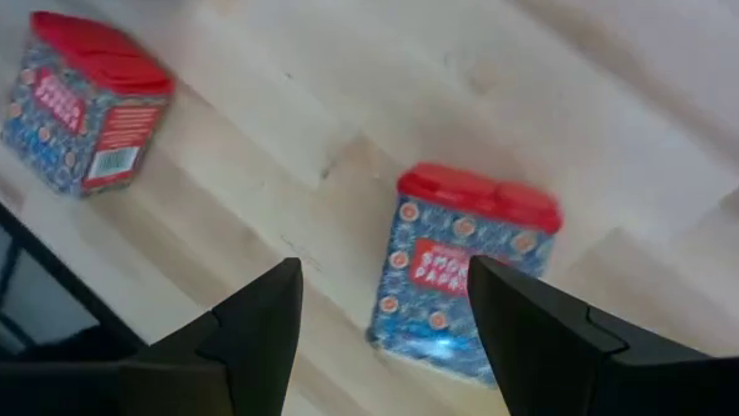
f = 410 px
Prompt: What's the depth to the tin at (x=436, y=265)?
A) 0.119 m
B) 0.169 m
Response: B

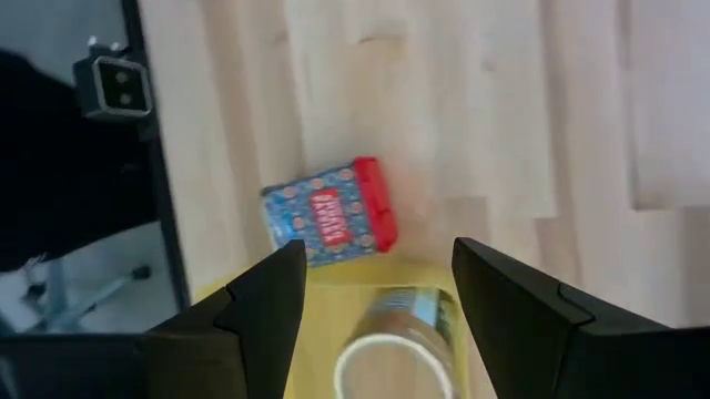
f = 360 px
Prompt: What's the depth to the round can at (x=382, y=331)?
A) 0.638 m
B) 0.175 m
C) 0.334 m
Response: B

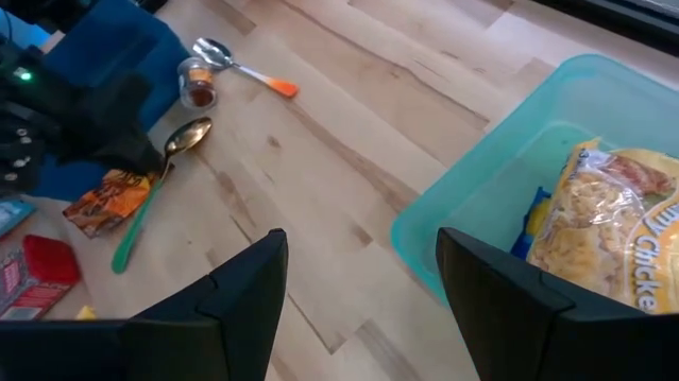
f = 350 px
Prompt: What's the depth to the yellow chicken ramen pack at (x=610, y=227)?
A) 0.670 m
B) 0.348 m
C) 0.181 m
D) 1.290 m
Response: C

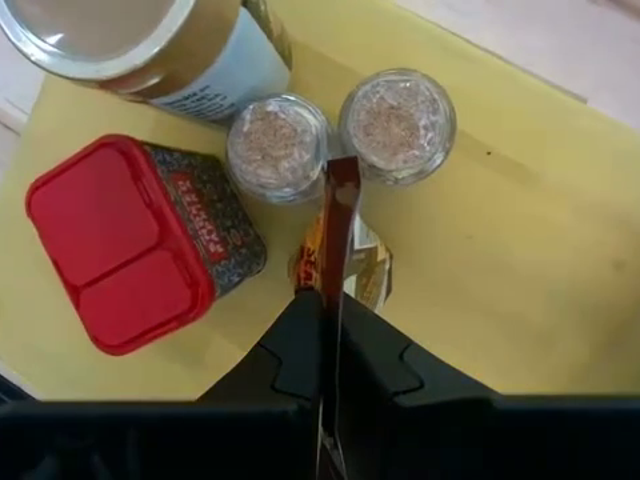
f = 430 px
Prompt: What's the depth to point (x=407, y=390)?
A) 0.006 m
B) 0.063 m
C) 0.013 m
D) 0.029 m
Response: B

